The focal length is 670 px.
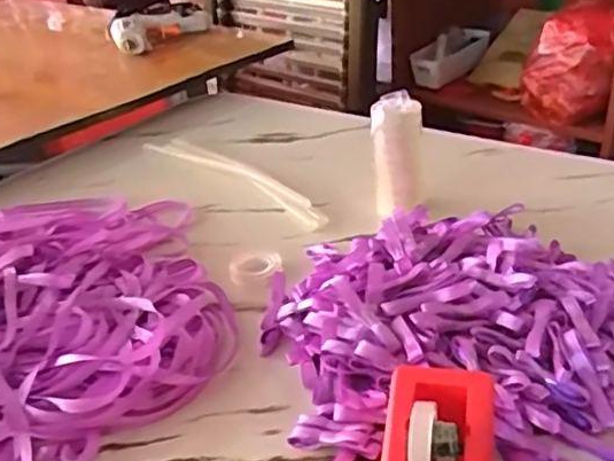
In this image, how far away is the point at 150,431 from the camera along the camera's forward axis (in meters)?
0.462

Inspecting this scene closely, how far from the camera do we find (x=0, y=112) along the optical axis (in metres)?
1.042

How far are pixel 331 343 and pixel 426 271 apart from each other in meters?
0.100

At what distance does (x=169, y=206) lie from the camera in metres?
0.747

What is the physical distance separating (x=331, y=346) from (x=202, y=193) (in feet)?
1.126

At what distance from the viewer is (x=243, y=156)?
89.3 centimetres

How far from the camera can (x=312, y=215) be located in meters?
0.699

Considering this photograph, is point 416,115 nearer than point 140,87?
Yes

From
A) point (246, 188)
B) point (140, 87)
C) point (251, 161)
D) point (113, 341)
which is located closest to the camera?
point (113, 341)

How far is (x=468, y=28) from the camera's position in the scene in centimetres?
200.2

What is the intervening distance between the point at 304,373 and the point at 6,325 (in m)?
0.228

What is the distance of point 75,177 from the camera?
0.855m

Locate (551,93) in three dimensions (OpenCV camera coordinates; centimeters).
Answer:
(57.1, -31.9, 157.1)

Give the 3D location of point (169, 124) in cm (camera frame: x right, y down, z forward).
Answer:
(-19.6, -15.0, 98.6)

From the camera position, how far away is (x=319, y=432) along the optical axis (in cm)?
43.3

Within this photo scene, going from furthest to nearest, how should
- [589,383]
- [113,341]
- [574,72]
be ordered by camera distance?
[574,72] → [113,341] → [589,383]

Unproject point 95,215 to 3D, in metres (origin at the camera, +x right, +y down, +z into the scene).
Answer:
(-0.218, -0.015, 0.713)

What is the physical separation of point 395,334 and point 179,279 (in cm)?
20.8

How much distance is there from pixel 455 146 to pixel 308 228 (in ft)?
0.780

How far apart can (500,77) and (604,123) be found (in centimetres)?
39.1

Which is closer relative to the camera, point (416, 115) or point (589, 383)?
point (589, 383)

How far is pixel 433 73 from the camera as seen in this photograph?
185.1cm

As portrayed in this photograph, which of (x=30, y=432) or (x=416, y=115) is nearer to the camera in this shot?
(x=30, y=432)
